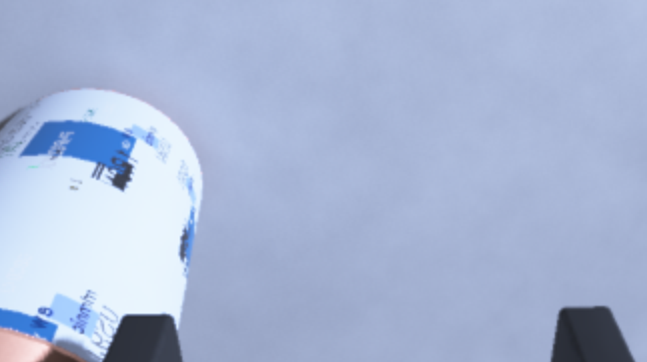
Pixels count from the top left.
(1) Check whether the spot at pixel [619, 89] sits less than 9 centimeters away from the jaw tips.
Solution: no
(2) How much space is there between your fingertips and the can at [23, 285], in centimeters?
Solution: approx. 6.5 centimeters
